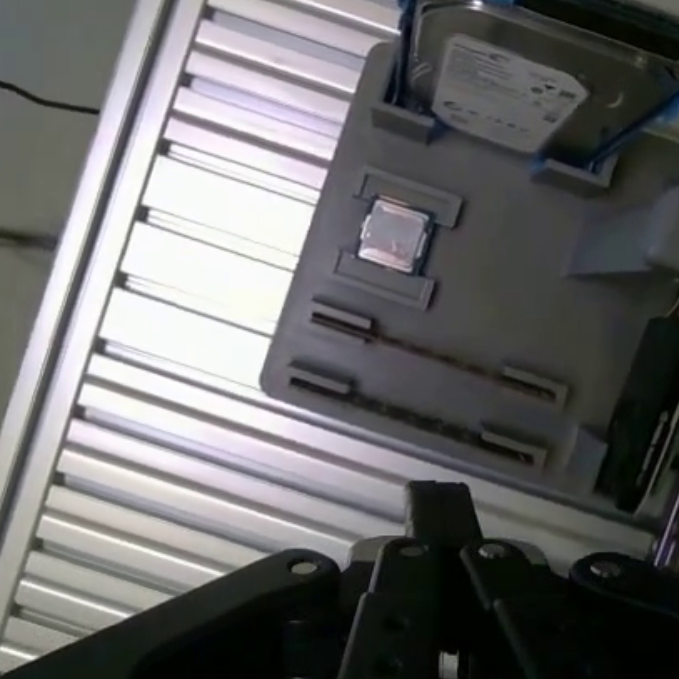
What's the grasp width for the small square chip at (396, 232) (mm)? 36 mm.
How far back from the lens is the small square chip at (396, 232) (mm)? 352 mm.
